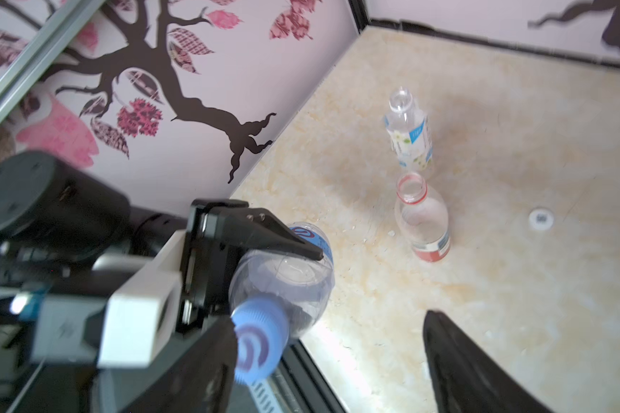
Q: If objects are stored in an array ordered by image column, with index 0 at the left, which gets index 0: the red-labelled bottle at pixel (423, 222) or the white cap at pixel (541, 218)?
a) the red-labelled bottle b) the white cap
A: a)
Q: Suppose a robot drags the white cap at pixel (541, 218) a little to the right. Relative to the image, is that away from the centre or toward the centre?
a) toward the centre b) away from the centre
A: b)
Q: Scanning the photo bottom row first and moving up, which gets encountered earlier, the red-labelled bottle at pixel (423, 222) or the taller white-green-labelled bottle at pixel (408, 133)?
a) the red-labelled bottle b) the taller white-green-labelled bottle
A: a)
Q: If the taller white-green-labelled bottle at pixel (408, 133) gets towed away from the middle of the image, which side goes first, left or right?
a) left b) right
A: b)
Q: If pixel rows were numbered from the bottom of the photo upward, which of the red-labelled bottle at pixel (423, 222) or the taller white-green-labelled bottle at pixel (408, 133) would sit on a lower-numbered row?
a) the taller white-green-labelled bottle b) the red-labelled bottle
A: b)
